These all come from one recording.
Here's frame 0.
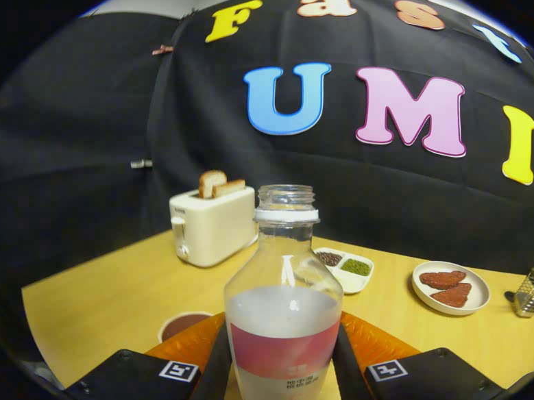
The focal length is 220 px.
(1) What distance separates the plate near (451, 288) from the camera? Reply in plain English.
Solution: The depth of the plate near (451, 288) is 30.6 centimetres.
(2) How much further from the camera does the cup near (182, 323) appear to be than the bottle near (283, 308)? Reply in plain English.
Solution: The additional distance from the camera to the cup near (182, 323), beyond the bottle near (283, 308), is 11.2 centimetres.
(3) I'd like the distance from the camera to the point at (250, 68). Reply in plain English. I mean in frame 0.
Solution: The camera is separated from the point at (250, 68) by 73.2 centimetres.
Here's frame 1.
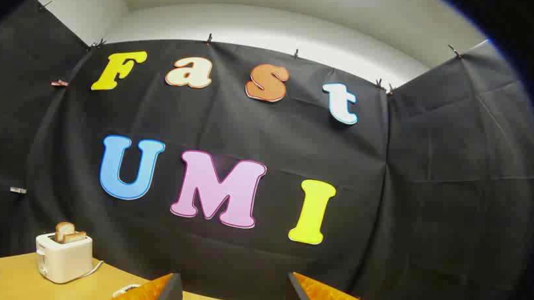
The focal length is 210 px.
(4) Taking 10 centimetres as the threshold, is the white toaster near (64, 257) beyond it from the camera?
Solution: Yes.
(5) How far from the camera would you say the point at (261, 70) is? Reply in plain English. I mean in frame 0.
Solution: The distance from the camera to the point at (261, 70) comes out to 71.2 centimetres.
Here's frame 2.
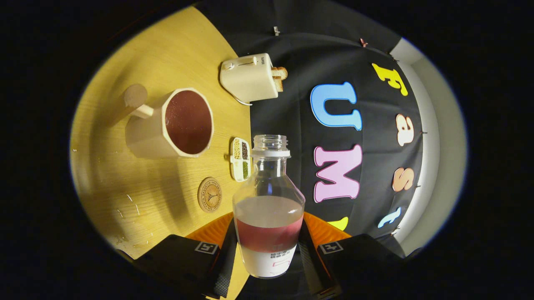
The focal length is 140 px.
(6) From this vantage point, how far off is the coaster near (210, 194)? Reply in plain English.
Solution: Relative to the camera, the coaster near (210, 194) sits at a depth of 25.4 centimetres.
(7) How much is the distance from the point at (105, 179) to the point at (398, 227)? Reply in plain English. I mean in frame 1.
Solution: The estimated distance from the point at (398, 227) to the point at (105, 179) is 131.7 centimetres.
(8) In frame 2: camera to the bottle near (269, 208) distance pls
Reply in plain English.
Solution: The bottle near (269, 208) sits 9.4 centimetres from the camera.
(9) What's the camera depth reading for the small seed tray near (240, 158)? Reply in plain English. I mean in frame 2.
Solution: From the lens, the small seed tray near (240, 158) is about 42.1 centimetres away.
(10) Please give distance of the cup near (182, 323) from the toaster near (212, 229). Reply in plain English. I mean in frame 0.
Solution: A string stretched from the cup near (182, 323) to the toaster near (212, 229) would measure 28.8 centimetres.
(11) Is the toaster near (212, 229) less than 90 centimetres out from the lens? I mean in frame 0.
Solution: Yes.
